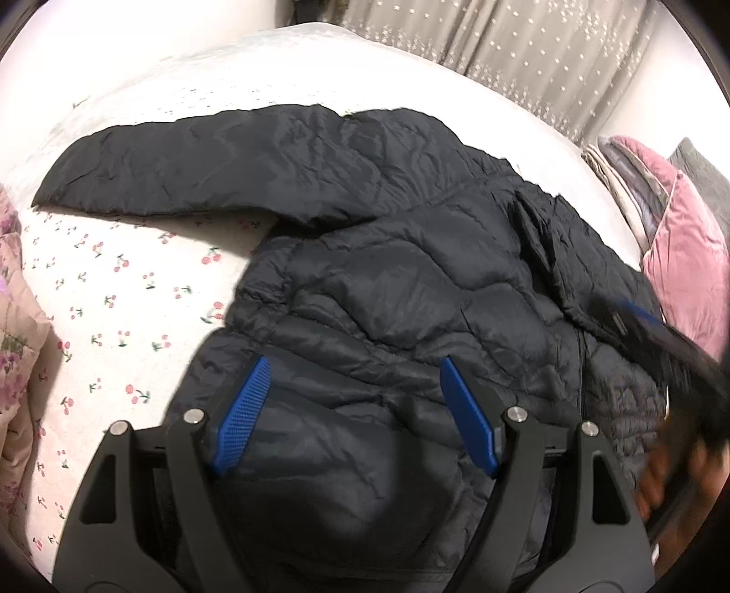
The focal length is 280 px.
Query: Range to pixel x=445, y=135? A rough figure will do.
Result: The camera is 25 cm from pixel x=445, y=135.
Query: What's the range from the camera to pixel x=177, y=236? A rough figure will do.
Result: Looks like 18 cm.
Query: Taking 30 cm as the threshold, is pixel x=255, y=198 beyond it from the camera? True or false?
Result: false
Query: What's farther from the viewpoint: pixel x=446, y=318 or pixel x=194, y=123?
Result: Pixel x=194, y=123 is more distant.
Query: Estimate how far from the lens pixel x=550, y=180 is. A rough figure will do.
Result: I'd estimate 45 cm.
Query: Looking at this photo, what's the depth of pixel x=367, y=312? A rough figure will do.
Result: Estimated at 15 cm.
